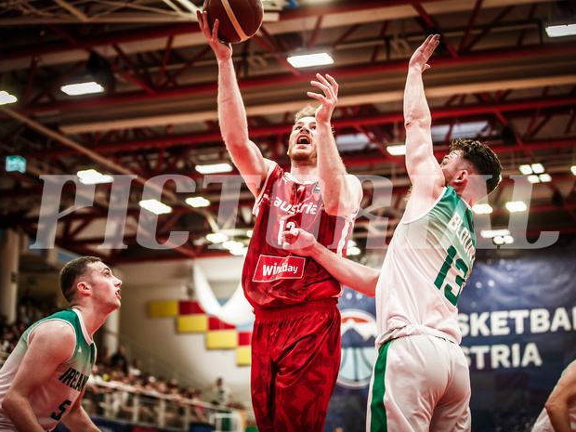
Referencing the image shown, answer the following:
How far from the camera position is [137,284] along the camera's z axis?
26.3 metres

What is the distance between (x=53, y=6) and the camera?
11845 millimetres

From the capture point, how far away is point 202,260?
2573 cm

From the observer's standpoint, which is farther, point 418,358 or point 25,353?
point 25,353

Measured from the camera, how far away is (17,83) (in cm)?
1560

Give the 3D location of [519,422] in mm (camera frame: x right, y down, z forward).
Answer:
(6283, 5591, 18400)

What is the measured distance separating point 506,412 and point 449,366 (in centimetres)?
1686

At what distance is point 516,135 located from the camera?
1522 centimetres

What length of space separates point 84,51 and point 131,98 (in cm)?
147

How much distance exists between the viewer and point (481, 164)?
12.4ft

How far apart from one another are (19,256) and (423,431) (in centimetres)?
2134

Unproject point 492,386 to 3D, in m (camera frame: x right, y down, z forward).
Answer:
(5.75, 4.78, 19.08)

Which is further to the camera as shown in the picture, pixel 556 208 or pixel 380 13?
pixel 556 208

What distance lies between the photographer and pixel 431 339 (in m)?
3.32

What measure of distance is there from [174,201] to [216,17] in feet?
53.1

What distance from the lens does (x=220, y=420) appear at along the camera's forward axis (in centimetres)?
1828

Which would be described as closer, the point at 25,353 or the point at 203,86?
the point at 25,353

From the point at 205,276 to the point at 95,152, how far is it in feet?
33.5

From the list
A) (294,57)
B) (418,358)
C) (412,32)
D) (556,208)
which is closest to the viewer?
(418,358)

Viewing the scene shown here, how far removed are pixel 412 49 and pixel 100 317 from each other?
10649mm

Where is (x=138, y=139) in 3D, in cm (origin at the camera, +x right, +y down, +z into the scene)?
(-354, -181, 1624)

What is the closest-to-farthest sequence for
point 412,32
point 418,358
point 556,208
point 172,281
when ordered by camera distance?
point 418,358
point 412,32
point 556,208
point 172,281

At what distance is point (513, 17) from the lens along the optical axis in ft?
43.2
